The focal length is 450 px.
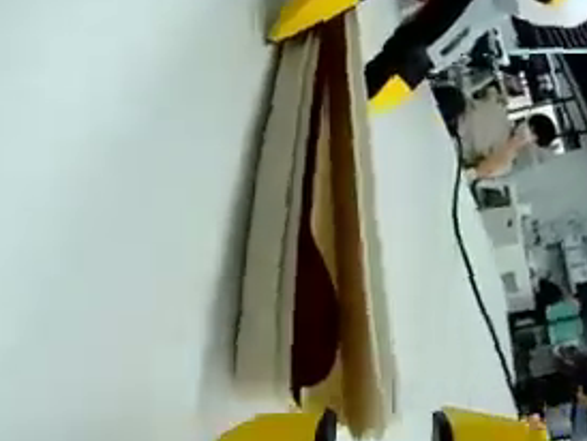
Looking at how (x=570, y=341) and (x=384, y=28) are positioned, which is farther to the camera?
(x=570, y=341)

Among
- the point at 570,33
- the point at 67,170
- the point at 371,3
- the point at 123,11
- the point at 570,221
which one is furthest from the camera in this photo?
the point at 570,221

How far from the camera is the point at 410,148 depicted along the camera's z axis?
1.438 ft

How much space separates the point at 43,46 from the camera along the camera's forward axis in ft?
0.338

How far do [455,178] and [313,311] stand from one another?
1.845 ft

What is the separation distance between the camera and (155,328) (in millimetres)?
125

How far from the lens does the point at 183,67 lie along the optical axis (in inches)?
6.14

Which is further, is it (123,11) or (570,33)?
(570,33)

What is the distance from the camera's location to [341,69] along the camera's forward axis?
20.7 centimetres

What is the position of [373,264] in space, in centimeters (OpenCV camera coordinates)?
(3.0, 1.7, 16.9)

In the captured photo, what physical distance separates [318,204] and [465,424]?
4.21 inches

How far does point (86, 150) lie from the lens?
0.377 feet

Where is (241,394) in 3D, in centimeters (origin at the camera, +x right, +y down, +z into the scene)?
(-2.0, 6.0, 14.9)

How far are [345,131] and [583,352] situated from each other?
4095 mm

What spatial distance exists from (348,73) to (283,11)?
47 millimetres

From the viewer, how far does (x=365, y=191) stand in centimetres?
18.1

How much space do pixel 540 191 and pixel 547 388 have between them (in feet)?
8.519

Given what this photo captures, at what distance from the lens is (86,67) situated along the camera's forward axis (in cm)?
11.7

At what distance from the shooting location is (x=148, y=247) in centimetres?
13.0

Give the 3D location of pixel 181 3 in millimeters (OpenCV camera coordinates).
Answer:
(-47, -82, 158)

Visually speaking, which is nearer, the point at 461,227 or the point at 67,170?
the point at 67,170

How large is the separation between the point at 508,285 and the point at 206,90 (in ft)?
12.185

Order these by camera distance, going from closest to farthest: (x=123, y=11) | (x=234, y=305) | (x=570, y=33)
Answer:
(x=123, y=11)
(x=234, y=305)
(x=570, y=33)
